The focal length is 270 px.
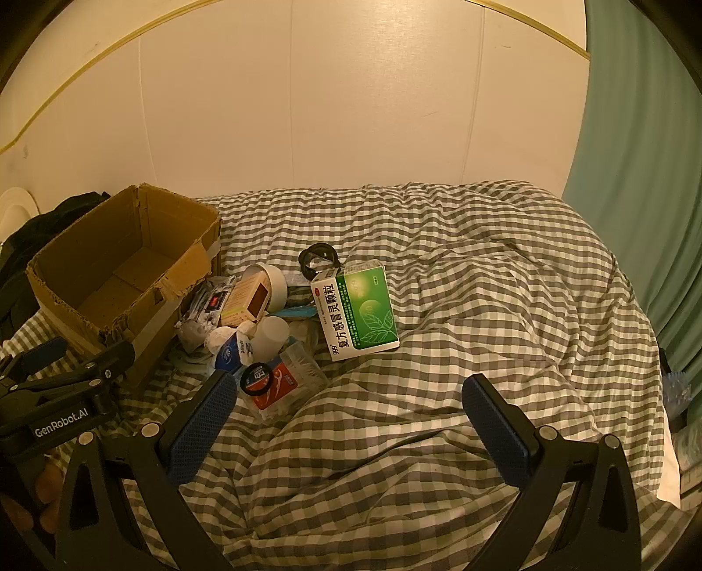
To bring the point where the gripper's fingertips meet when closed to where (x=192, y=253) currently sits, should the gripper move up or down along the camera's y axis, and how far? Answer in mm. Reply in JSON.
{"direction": "up", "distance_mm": 86}

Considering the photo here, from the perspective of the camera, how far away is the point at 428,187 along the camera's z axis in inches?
18.98

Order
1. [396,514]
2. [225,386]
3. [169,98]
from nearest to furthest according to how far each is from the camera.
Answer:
1. [225,386]
2. [396,514]
3. [169,98]

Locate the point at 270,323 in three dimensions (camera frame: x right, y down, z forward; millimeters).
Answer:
(-88, 32, 292)

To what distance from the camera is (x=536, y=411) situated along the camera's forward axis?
0.204 meters

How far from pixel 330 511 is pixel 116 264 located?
1.705 ft

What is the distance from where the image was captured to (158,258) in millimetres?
424

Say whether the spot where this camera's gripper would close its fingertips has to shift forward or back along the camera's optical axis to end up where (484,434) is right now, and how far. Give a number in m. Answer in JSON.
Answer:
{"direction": "back", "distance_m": 0.047}

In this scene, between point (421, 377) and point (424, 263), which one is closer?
point (421, 377)

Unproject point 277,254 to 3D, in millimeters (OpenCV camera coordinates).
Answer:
(-124, -70, 456)

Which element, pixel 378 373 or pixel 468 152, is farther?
pixel 468 152

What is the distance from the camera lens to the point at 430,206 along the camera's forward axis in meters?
0.447

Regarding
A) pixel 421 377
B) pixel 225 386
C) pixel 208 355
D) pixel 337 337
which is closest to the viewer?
pixel 225 386

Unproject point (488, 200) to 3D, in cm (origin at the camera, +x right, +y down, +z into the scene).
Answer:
(24.6, -16.6, 41.1)

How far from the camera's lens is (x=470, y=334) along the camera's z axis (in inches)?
10.84

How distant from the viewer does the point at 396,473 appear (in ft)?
0.595

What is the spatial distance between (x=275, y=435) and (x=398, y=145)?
55.6 centimetres

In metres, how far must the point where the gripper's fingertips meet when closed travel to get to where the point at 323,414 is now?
0.124

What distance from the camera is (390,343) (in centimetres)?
28.0

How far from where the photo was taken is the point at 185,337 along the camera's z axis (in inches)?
12.02

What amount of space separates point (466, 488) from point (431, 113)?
0.608 m

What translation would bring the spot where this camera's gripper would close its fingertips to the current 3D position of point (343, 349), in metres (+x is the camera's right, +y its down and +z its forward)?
(-0.007, 0.022, 0.155)

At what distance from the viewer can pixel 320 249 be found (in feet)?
1.384

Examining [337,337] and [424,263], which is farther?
[424,263]

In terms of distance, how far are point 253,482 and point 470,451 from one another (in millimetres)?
200

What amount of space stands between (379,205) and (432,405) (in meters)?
0.351

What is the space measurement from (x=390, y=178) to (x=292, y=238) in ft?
0.854
